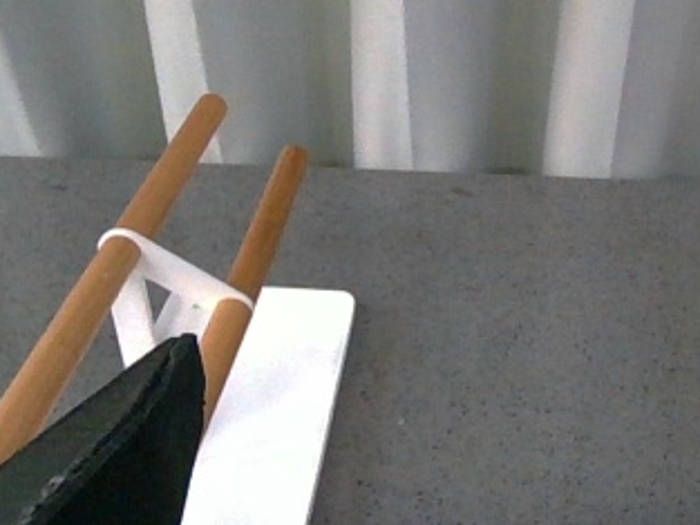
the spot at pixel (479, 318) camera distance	52.9 cm.
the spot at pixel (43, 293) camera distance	56.8 cm.
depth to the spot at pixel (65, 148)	71.8 cm.
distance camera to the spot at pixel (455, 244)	59.3 cm.
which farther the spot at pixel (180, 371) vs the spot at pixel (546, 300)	The spot at pixel (546, 300).
